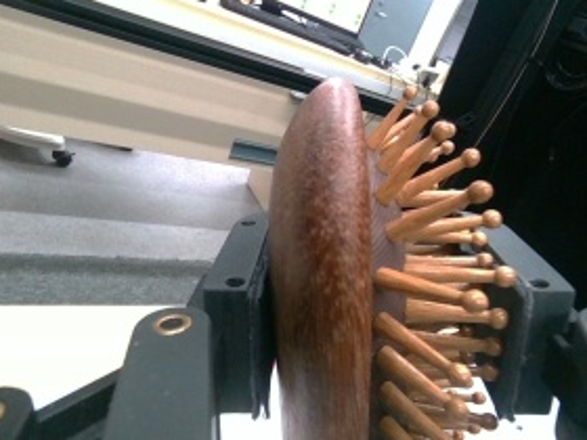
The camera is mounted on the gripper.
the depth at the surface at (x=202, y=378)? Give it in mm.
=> about 62 millimeters
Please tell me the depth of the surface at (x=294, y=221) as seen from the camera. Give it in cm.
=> about 7.6 centimeters
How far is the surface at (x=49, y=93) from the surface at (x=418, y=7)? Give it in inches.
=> about 166.3 inches
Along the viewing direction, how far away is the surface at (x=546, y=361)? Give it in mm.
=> about 79 millimeters
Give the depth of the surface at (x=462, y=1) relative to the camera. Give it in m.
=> about 4.075 meters
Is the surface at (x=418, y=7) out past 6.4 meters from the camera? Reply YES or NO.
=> NO
